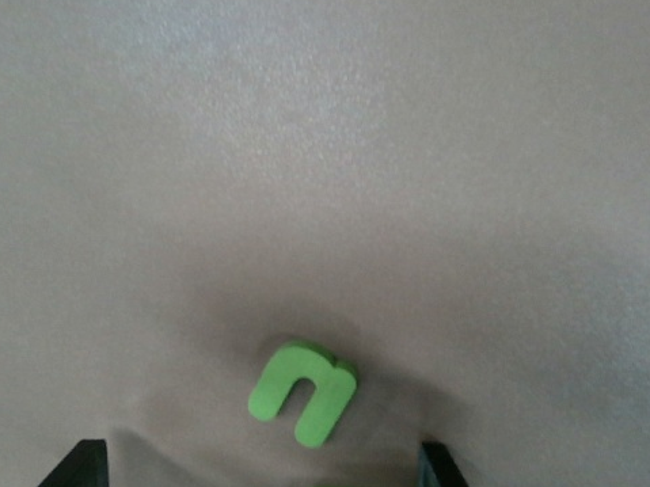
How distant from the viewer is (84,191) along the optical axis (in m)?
0.148

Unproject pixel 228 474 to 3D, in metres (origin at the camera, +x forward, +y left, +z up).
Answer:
(0.150, 0.028, -0.068)

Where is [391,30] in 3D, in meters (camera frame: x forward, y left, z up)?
(0.137, -0.017, 0.054)

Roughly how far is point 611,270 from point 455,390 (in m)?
0.050

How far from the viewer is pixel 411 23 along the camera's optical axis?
0.136 meters

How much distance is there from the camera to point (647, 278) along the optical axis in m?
0.136

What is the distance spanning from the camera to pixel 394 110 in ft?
0.454

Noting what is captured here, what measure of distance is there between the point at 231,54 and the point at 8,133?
2.74 inches

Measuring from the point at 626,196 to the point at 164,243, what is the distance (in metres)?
0.121

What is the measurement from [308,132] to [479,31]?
0.161ft

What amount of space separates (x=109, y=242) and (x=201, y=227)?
1.11 inches

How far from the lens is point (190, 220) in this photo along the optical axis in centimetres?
14.6

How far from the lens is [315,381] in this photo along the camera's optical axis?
138mm

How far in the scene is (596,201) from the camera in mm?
135

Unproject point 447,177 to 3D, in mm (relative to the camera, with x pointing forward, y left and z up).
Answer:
(138, -31, 17)

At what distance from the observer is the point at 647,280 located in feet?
0.445

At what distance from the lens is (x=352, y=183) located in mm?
141

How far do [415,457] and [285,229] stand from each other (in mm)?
73
